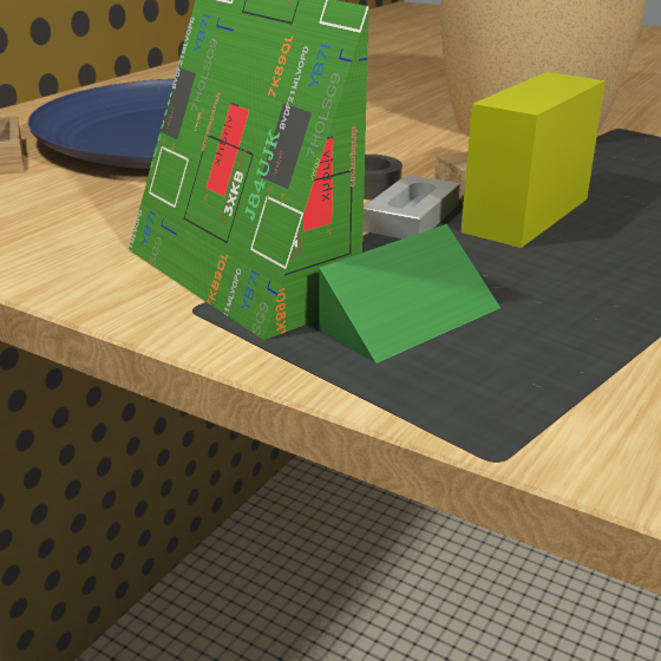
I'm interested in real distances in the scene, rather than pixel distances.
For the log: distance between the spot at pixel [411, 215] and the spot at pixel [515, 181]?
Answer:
0.067m
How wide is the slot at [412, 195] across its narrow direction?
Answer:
0.018m
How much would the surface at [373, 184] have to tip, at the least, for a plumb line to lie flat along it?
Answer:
0 deg
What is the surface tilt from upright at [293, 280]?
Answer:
0 deg
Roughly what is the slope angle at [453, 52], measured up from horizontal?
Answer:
82 deg
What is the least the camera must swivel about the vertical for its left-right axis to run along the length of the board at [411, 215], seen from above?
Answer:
63 deg
